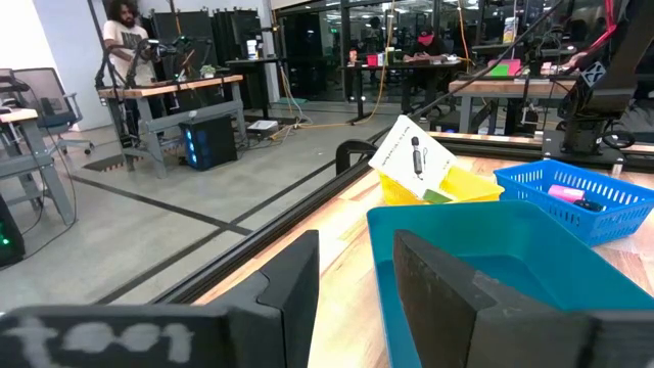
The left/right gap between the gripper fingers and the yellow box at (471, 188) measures nineteen centimetres to the right.
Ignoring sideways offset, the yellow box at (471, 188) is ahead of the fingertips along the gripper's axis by thirty-five centimetres.
